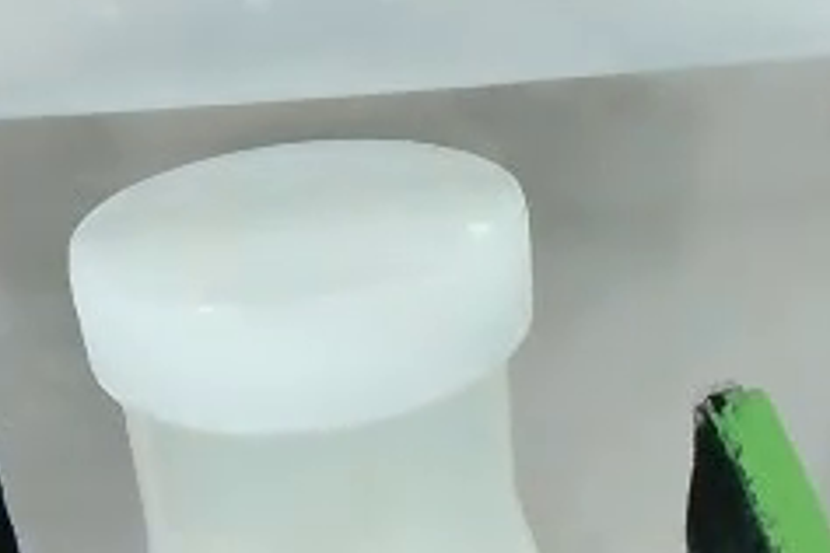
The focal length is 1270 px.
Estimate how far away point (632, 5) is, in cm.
8.8
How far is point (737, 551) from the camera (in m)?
0.12
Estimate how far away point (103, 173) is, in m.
0.17
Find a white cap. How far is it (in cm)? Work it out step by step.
Position in the image: (313, 285)
Edges: (77, 307), (530, 266)
Size in pixels = sqrt((530 - 77)^2 + (307 - 266)^2) = 455 px
Real size ≈ 4.9 cm
Depth = focal length * real size / size in pixels = 1270 * 4.9 / 455 = 13.7 cm
